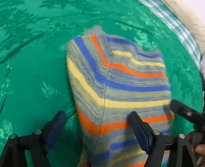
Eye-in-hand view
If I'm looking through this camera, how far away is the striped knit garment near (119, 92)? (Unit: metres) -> roughly 0.138 m
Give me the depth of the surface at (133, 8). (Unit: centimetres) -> roughly 38.7 cm
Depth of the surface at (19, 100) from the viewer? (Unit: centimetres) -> roughly 9.1 cm
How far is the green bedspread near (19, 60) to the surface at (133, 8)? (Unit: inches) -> roughly 21.5 in
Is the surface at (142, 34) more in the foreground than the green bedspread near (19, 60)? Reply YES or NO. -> NO
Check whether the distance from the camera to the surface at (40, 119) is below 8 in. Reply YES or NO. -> YES
